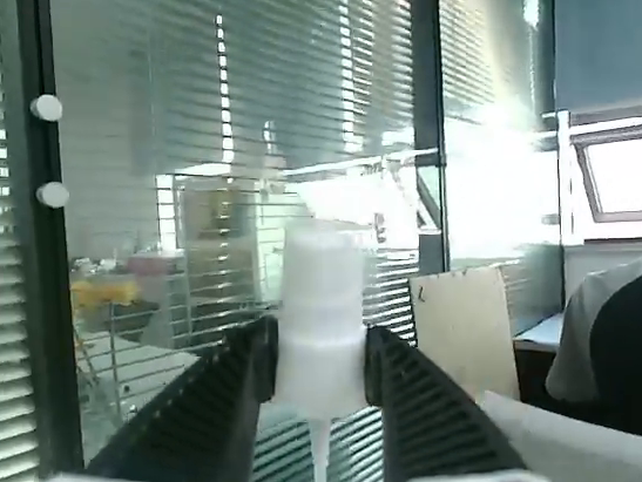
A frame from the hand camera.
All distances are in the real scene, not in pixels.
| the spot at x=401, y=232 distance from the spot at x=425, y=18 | 49.7 cm. |
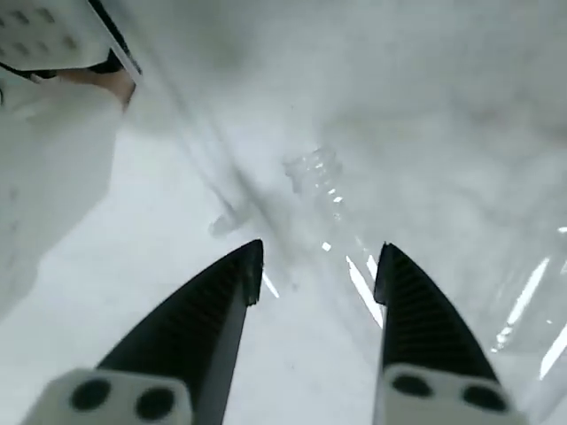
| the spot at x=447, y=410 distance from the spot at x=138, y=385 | 5.6 cm. |
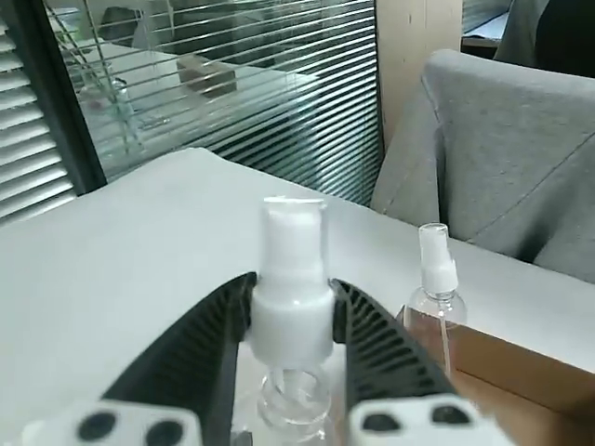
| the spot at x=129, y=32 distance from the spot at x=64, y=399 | 55.4 cm. |
